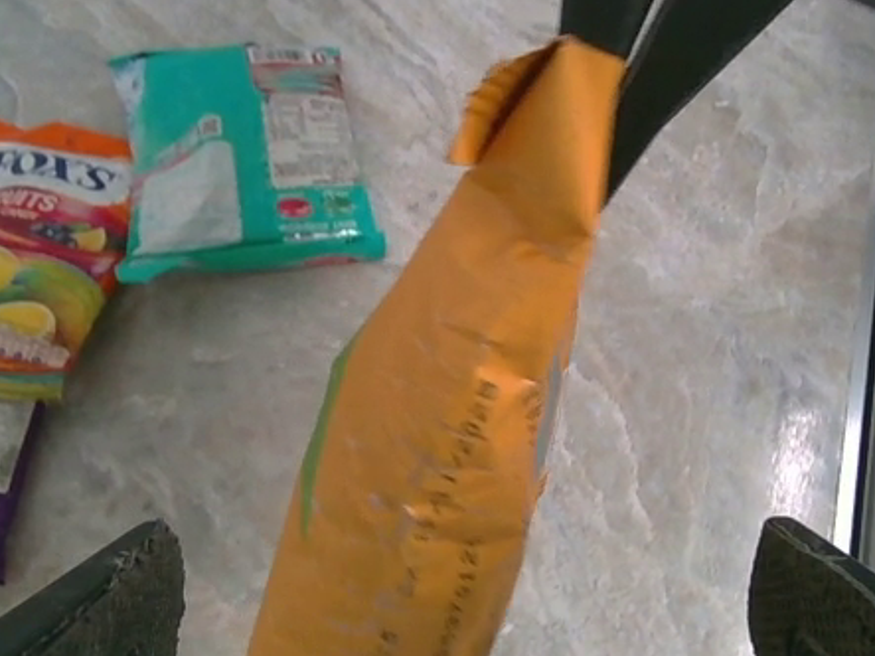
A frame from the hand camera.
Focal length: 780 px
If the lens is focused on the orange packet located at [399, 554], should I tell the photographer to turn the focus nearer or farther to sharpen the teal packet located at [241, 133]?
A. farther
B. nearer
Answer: A
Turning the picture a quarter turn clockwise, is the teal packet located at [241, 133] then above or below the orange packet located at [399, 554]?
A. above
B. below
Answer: A
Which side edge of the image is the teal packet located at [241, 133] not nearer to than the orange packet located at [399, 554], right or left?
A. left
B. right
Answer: B
